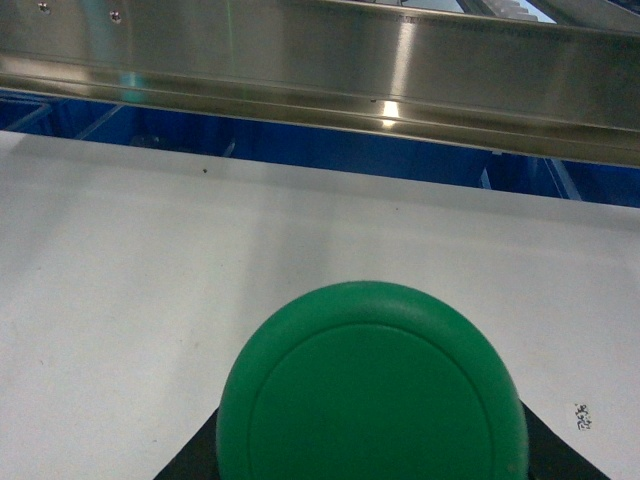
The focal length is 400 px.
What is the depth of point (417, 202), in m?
0.423
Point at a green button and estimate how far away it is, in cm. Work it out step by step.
Position in the image: (372, 388)
Endpoints: (227, 380), (512, 380)
Apparent span = 512 - 227 = 285 px
True span ≈ 4.8 cm
Distance = focal length · true span / apparent span = 400 · 4.8 / 285 = 6.7 cm
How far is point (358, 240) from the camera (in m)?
0.384
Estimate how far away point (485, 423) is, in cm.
6.2
